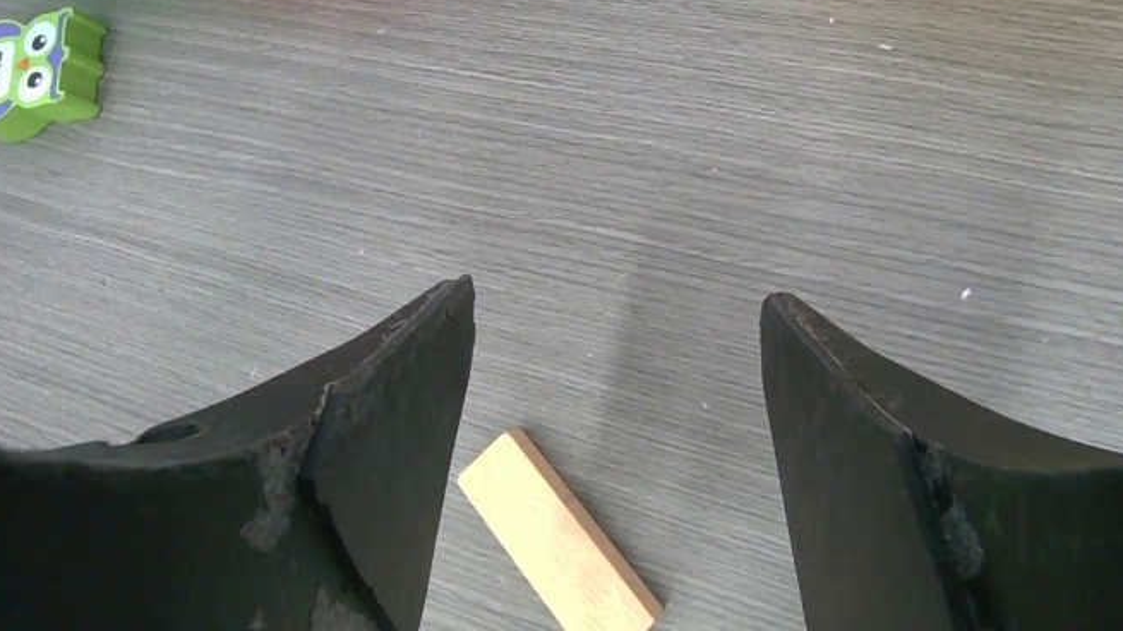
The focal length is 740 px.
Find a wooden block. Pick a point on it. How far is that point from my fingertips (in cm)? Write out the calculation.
Where the fingertips would meet: pixel (613, 306), depth ~ 14.9 cm
Wooden block: pixel (576, 570), depth ~ 22.9 cm
Ahead = object depth - fingertip depth = 22.9 - 14.9 = 8.0 cm
Right of the fingertips ~ -1.3 cm
Down from the fingertips ~ 9.1 cm
Distance = sqrt(ahead**2 + right**2 + down**2) = sqrt(8.0**2 + (-1.3)**2 + 9.1**2) = 12.2 cm
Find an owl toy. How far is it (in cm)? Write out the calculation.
Position in the image: (26, 74)
Edges: (15, 21), (36, 133)
Size in the image = sqrt((36 - 15)**2 + (133 - 21)**2) = 114 px
Actual size ~ 5.2 cm
Distance = focal length * actual size / size in the image = 740 * 5.2 / 114 = 33.8 cm
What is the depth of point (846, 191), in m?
0.25
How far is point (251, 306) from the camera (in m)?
0.30
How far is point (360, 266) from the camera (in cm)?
28.9
